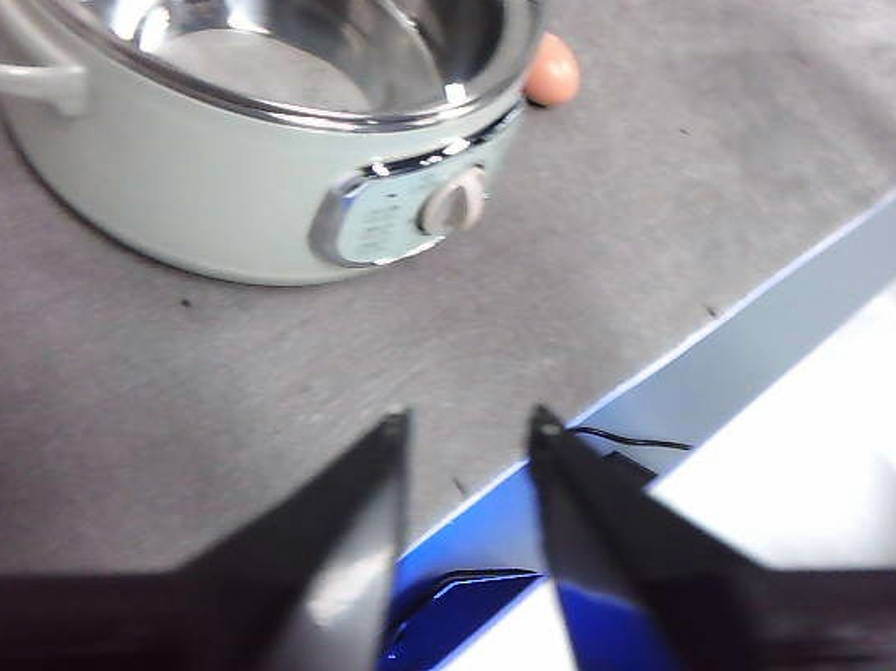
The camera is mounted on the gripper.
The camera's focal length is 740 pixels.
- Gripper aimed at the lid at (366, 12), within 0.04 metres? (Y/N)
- N
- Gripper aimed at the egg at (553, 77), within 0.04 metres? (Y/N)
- N
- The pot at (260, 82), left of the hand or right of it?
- Left
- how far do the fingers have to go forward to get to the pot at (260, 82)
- 0.329 metres
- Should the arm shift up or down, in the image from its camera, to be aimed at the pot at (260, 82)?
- Up
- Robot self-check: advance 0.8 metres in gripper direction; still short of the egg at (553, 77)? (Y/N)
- N
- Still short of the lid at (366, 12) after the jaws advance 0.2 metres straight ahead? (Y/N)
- Y
